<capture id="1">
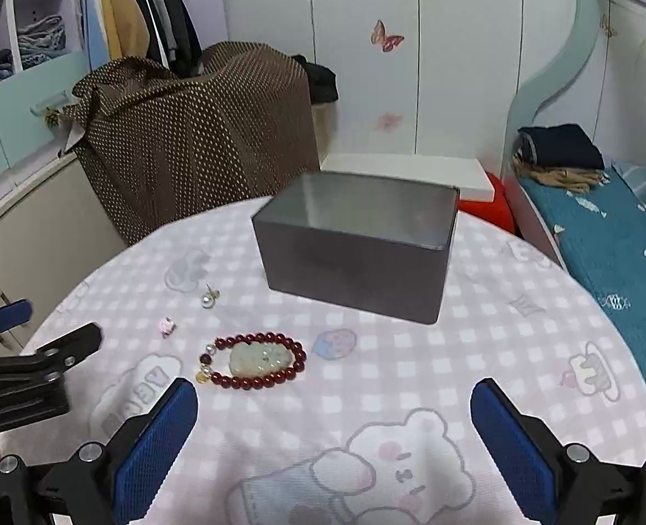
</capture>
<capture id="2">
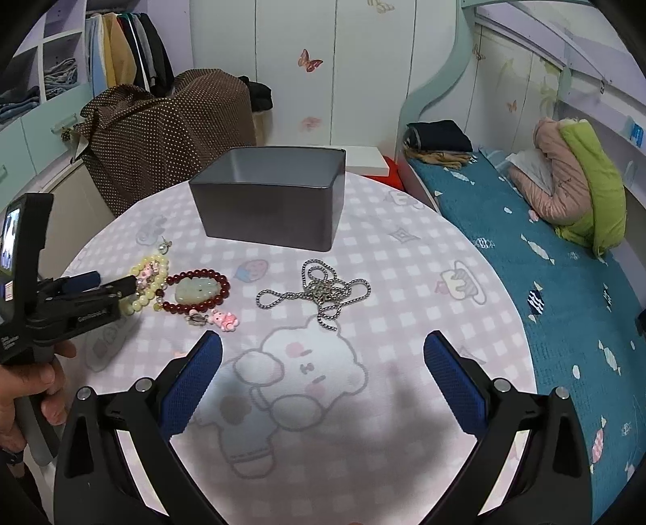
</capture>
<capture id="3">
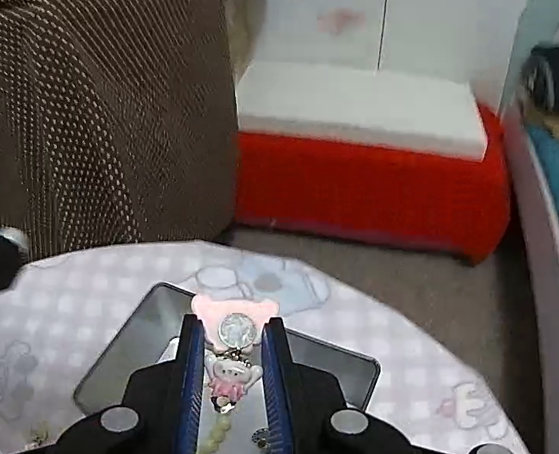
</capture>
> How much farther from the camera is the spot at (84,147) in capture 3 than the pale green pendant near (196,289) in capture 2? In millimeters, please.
433
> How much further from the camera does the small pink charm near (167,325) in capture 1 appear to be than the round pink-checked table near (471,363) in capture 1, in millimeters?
49
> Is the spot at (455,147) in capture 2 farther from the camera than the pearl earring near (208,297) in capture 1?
yes
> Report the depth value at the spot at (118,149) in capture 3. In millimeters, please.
665
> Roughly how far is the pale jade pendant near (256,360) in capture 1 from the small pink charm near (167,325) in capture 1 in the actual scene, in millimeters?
90
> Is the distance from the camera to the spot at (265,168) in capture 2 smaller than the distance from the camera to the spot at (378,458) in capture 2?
no
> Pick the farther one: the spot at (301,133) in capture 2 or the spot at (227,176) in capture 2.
spot at (301,133) in capture 2
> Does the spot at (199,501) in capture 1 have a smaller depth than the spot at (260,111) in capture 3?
yes
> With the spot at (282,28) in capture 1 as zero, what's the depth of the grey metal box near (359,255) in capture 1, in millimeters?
-876
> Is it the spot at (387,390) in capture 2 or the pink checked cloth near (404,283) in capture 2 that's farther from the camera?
pink checked cloth near (404,283) in capture 2
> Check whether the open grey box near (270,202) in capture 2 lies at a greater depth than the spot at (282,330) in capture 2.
yes
